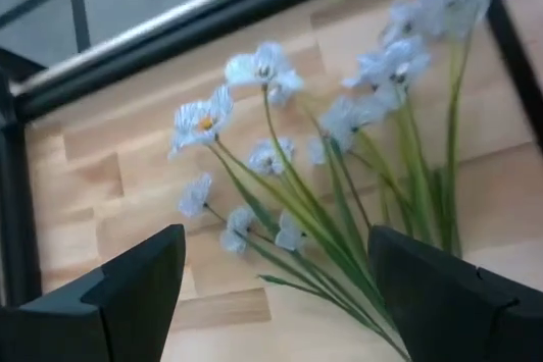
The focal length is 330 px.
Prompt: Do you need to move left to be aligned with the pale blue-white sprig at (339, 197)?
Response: no

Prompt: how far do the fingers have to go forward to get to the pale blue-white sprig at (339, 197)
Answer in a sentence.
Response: The remaining forward travel before the fingers are even with the pale blue-white sprig at (339, 197) is 9.8 cm.

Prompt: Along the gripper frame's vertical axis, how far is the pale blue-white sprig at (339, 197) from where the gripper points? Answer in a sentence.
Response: The gripper's vertical error to the pale blue-white sprig at (339, 197), expressed in its own frame, is 2.6 cm down.

